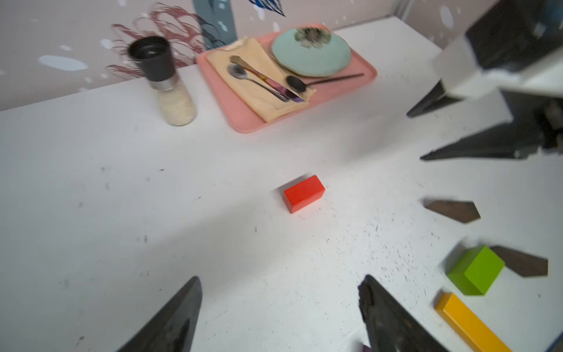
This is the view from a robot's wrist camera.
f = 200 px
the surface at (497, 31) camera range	4.2 in.
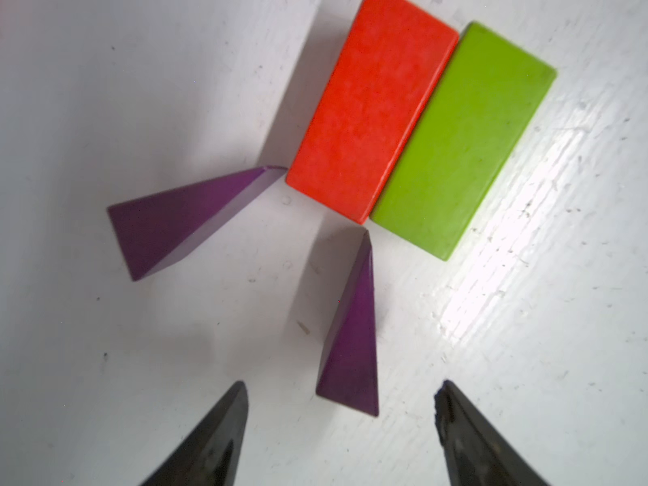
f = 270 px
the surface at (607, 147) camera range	3.9 in.
